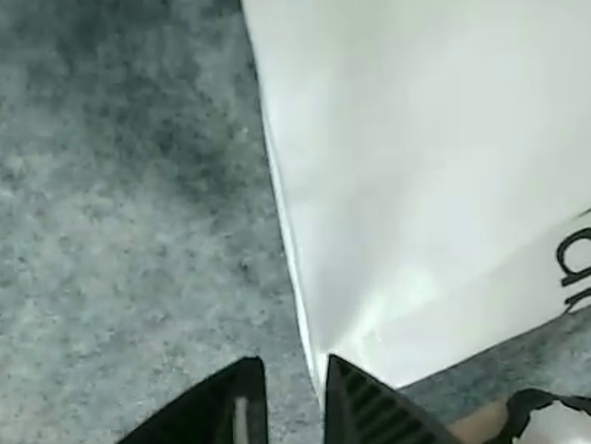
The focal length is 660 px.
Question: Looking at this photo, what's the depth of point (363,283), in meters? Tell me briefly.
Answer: The depth of point (363,283) is 0.154 m.

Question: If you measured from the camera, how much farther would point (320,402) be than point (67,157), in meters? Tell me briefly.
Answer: How much farther point (320,402) is than point (67,157) from the camera: 0.054 m.

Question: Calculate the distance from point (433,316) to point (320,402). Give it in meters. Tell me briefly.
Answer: Straight-line distance, point (433,316) to point (320,402): 0.039 m.

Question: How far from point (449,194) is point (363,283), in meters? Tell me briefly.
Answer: Straight-line distance, point (363,283) to point (449,194): 0.028 m.

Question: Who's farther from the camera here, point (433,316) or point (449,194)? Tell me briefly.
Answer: Comparing how far point (433,316) and point (449,194) are from the camera, the farther is point (433,316).

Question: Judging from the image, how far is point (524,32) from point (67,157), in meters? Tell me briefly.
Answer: Point (67,157) lies at a distance from point (524,32) of about 0.088 m.

